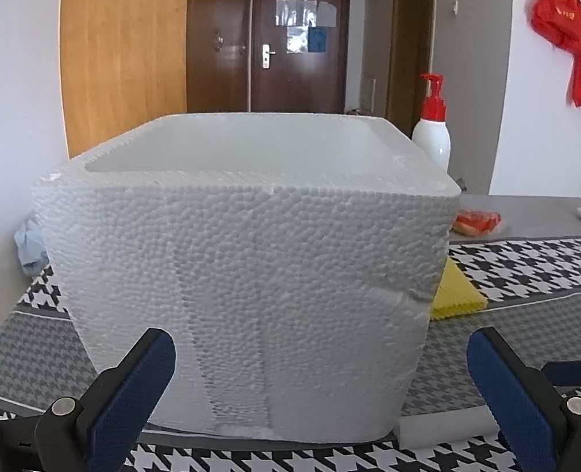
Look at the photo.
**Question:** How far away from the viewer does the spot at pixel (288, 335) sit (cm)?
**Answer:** 14.4 centimeters

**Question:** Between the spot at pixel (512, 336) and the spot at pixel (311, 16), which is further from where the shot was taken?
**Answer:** the spot at pixel (311, 16)

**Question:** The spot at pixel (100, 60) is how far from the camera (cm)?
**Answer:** 116.1 centimeters

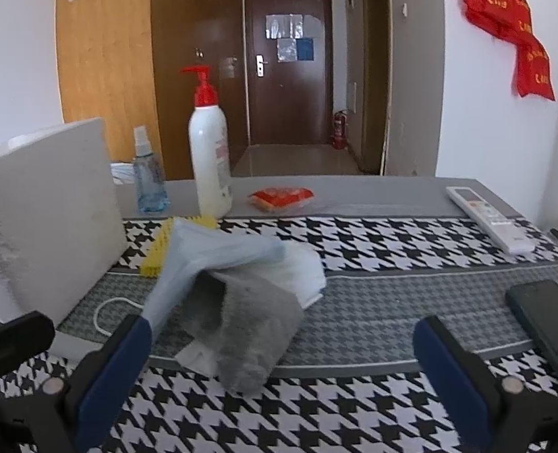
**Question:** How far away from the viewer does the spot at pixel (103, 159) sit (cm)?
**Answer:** 29.6 centimeters

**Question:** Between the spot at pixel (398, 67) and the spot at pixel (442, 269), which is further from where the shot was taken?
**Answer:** the spot at pixel (398, 67)

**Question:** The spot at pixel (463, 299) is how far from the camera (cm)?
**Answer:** 25.6 centimeters

